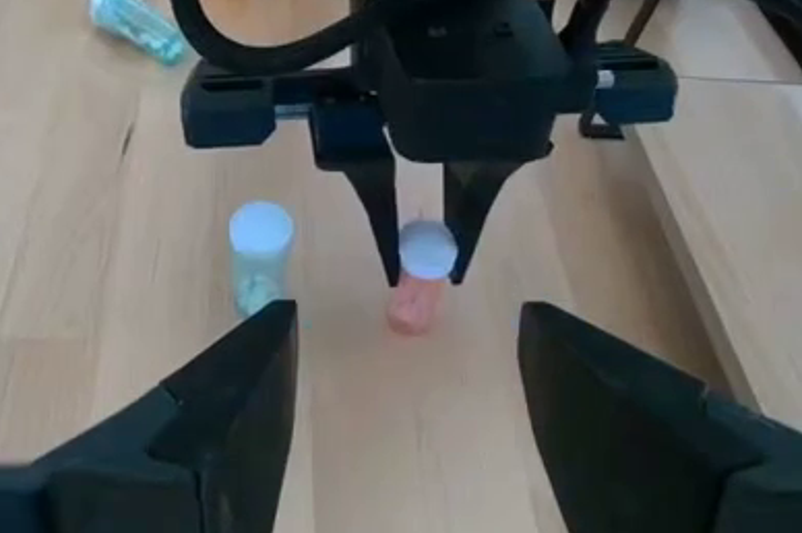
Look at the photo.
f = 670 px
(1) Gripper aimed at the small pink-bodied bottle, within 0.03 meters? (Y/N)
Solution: N.
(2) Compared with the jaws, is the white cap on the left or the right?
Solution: Left.
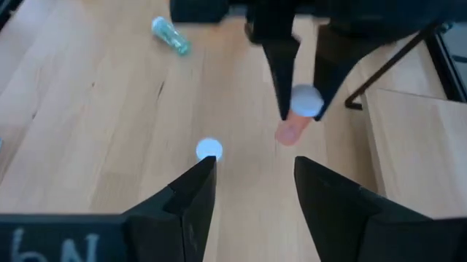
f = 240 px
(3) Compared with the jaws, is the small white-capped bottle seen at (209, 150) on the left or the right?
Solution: Left.
